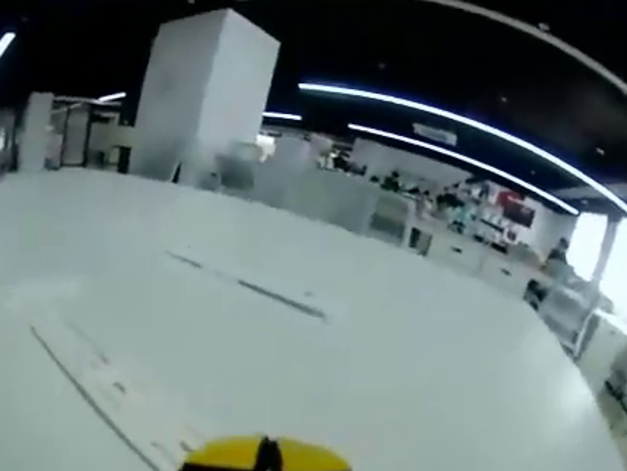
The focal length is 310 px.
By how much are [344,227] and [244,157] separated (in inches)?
71.48

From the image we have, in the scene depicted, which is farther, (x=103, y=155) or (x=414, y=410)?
(x=103, y=155)

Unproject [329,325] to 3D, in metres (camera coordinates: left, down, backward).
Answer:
(-0.017, 0.089, -0.299)

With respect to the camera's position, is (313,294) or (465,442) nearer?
(465,442)

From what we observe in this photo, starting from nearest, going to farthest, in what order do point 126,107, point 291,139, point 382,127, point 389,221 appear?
point 389,221, point 291,139, point 126,107, point 382,127

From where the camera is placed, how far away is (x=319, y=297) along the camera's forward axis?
35.9 centimetres

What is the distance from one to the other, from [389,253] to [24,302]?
29.01 inches

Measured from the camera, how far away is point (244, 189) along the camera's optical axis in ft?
8.468

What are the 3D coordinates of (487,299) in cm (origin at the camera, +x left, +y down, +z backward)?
(-40.3, 12.3, -61.3)

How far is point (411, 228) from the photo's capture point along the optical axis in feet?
7.300

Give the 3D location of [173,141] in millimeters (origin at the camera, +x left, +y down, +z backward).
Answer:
(1345, -1001, -2759)

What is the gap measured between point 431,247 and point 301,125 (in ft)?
14.586

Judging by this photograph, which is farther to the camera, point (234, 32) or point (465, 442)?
point (234, 32)

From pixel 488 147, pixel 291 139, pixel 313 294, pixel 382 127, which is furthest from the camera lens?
pixel 382 127

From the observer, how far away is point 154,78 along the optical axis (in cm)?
278.4

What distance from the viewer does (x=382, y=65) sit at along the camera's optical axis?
139.31 inches

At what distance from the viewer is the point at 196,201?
2.762 feet

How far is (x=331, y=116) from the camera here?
5.661 m

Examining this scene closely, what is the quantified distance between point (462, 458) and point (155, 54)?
12.800 feet

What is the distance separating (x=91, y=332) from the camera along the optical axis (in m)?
0.178

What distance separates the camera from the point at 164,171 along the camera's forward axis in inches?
111.32

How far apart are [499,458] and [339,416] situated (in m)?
0.136

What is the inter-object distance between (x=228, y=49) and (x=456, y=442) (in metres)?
3.358
